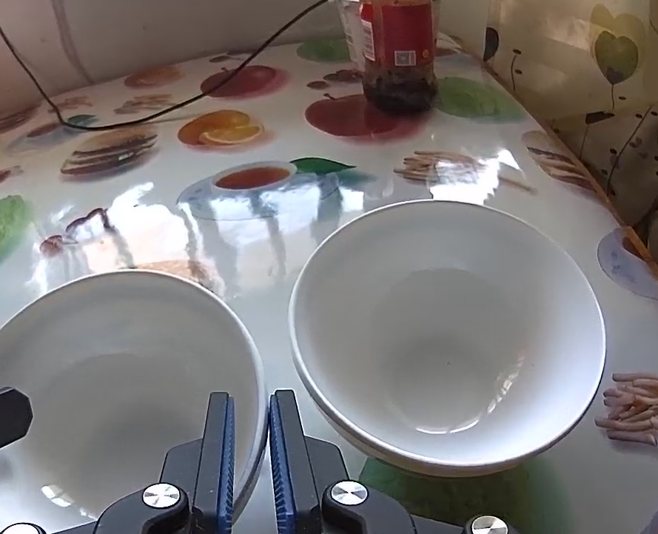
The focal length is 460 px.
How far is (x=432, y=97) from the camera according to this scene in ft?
1.202

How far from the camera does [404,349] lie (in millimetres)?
185

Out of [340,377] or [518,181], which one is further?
[518,181]

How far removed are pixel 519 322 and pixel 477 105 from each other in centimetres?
27.1

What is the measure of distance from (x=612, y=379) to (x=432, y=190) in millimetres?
163

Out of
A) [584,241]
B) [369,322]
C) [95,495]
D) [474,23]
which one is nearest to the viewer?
[95,495]

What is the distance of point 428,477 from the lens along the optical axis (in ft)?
0.540

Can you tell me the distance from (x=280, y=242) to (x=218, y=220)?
0.049m

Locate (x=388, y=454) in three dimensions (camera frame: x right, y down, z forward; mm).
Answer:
(18, 50, 116)

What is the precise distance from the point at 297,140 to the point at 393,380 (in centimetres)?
22.6

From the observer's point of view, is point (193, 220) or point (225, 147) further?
point (225, 147)

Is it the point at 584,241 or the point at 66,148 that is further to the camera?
the point at 66,148

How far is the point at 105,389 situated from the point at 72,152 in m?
0.329

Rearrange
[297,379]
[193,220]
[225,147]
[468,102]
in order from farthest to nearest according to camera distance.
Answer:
[468,102], [225,147], [193,220], [297,379]

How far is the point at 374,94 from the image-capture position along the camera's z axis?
1.222ft

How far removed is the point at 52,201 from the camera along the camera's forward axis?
1.063 feet

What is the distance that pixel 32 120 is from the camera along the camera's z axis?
1.542 feet

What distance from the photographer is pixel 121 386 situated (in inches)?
5.89

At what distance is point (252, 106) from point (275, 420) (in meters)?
0.355

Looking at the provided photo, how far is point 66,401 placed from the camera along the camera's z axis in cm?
14.3

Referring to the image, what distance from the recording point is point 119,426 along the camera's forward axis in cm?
14.5

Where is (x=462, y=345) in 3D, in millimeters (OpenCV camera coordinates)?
(57, 32, 182)

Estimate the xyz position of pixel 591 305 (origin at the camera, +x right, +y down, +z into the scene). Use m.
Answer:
(0.095, 0.012, 0.144)
